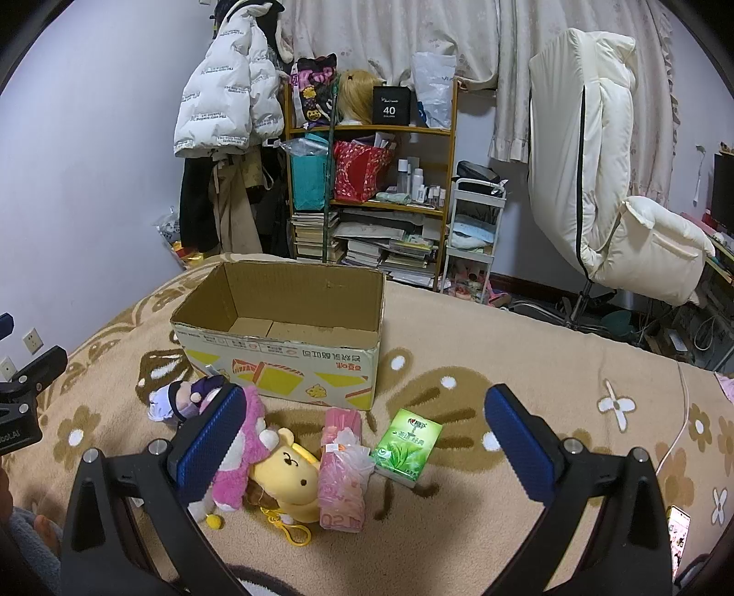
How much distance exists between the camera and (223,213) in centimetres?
114.0

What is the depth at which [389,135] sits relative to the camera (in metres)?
1.00

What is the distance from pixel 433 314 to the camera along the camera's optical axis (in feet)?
1.62

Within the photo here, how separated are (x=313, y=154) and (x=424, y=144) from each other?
20.67 inches

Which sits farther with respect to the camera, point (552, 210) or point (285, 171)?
point (285, 171)

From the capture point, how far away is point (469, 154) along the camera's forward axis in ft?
3.59

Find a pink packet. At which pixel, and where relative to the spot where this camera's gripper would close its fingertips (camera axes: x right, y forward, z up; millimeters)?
(341, 463), offset (-24, 109, -115)

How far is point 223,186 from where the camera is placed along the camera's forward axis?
1.06 meters

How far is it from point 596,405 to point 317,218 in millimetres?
1150

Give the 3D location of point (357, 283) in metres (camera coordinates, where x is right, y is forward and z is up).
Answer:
(-0.011, 0.385, 0.029)

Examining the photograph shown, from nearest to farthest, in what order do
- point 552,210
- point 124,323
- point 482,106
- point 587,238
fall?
point 124,323 → point 587,238 → point 552,210 → point 482,106

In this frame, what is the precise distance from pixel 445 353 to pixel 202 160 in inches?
46.90

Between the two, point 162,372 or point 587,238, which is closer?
point 162,372

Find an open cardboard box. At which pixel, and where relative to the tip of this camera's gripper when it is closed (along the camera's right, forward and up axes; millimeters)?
(284,362), offset (-86, 153, -23)

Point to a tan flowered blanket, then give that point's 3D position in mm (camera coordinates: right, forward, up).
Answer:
(504, 339), at (236, 438, -59)

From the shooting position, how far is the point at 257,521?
207 mm

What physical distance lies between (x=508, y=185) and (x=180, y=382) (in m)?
1.36

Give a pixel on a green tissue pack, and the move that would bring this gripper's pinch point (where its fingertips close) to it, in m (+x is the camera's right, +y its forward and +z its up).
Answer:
(405,444), offset (0.040, 0.131, -0.106)

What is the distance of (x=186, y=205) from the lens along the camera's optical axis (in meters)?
1.01

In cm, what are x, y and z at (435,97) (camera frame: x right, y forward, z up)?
(25.5, 81.3, 76.2)

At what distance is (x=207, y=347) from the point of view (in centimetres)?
28.7
